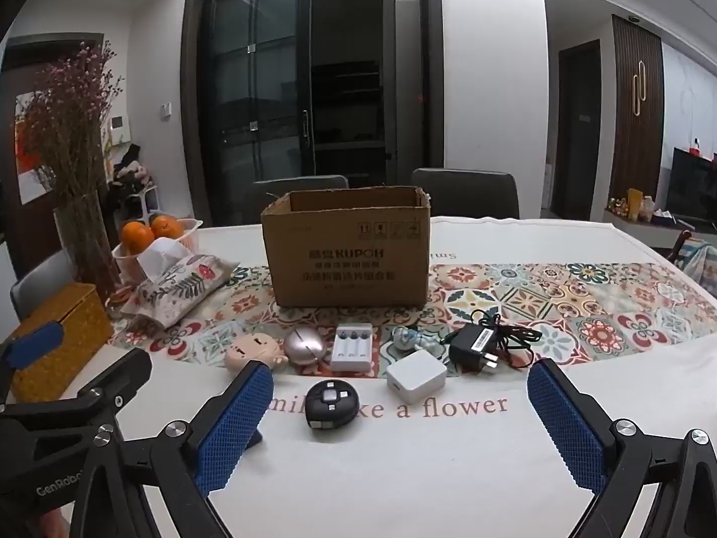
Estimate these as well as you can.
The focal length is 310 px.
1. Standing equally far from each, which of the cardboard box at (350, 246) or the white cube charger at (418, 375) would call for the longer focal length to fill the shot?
the white cube charger
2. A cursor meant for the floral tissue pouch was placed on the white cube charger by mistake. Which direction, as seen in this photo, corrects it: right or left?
left
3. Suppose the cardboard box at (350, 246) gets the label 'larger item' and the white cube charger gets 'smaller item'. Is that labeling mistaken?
no
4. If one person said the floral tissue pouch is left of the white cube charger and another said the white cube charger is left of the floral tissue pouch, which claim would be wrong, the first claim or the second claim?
the second claim
